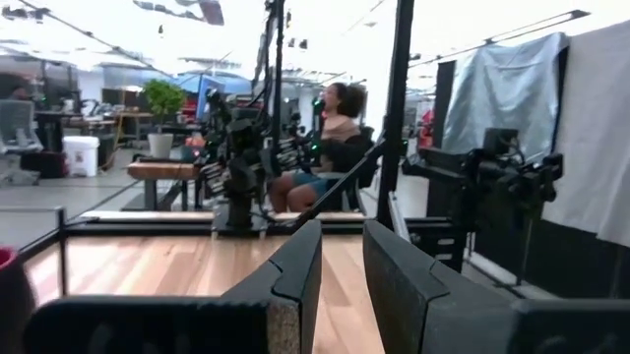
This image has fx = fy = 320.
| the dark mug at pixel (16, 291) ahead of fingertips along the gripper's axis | 10 cm |
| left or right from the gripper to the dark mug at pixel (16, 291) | Left |
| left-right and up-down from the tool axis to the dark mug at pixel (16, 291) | 24 cm left, then 11 cm down |
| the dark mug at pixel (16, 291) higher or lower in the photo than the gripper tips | Lower |
